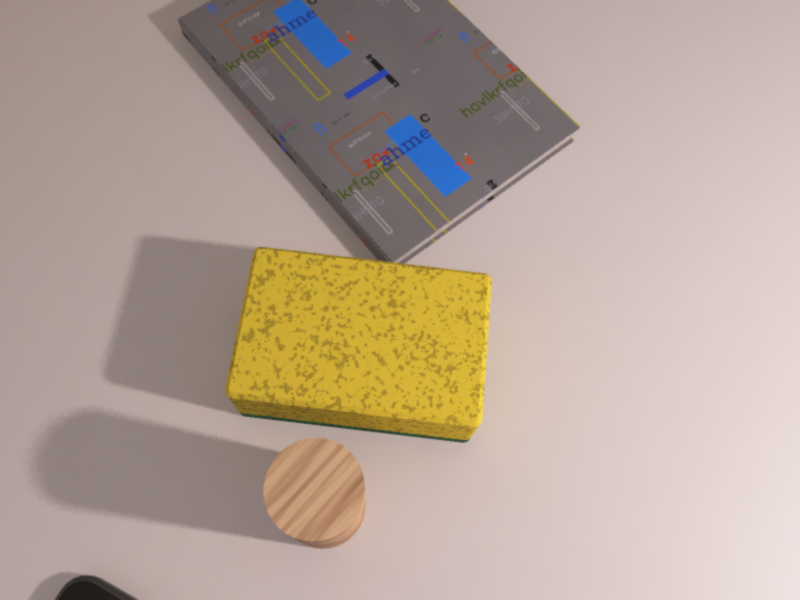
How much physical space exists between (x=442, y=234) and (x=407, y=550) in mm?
155

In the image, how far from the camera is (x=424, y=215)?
0.356 metres

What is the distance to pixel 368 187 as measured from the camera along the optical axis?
1.184 ft

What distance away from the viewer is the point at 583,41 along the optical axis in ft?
1.371

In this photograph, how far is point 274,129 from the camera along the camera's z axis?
0.373 meters

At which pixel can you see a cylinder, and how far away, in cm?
(316, 492), 25.7 cm

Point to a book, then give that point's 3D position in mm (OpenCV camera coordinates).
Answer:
(384, 107), at (-8, -103, 379)

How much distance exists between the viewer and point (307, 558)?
30.7cm

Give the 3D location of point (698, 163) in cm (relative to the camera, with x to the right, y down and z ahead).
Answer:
(16.3, -7.5, 39.0)

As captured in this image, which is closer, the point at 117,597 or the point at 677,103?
the point at 117,597

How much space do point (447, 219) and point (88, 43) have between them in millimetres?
231

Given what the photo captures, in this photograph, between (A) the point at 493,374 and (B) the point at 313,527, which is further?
(A) the point at 493,374

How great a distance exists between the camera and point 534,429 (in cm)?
33.2

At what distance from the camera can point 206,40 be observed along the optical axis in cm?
39.1

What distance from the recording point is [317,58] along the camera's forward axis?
15.33 inches

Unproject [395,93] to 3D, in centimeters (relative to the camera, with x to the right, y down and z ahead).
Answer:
(-0.2, -11.1, 38.3)

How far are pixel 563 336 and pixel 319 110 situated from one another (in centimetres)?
17.3

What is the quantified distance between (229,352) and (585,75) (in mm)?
253

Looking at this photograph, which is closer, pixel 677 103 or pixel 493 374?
pixel 493 374
